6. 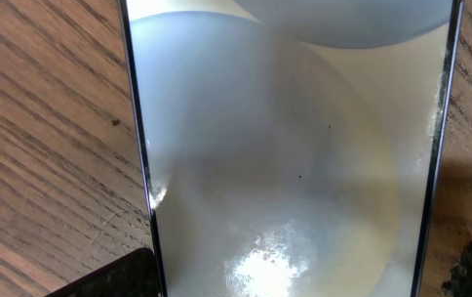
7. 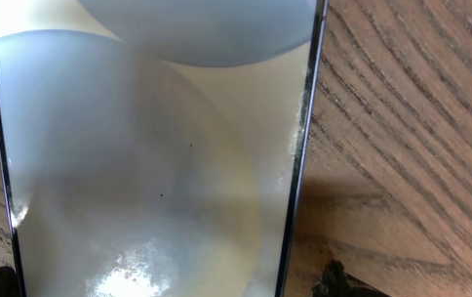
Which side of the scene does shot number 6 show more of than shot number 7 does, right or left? left
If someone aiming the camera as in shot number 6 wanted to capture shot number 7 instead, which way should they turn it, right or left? right
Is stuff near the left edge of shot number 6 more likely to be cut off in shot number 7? yes
